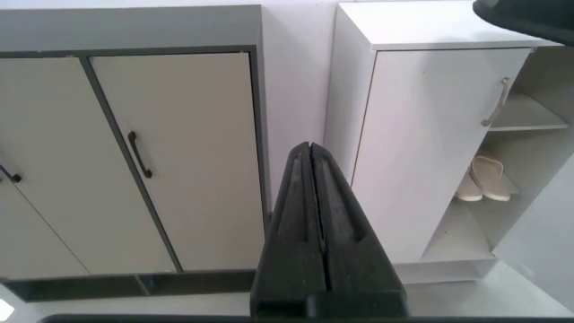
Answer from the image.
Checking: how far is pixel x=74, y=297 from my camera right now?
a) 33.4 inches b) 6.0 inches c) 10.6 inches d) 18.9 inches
a
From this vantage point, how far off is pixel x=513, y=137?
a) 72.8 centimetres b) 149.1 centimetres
a
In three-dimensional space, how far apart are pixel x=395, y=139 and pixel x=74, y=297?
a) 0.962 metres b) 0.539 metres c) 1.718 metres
a
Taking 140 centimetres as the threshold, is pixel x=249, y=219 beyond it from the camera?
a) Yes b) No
b
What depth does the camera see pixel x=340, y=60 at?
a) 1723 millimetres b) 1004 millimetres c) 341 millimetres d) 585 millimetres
d
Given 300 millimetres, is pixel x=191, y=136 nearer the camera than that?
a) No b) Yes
a
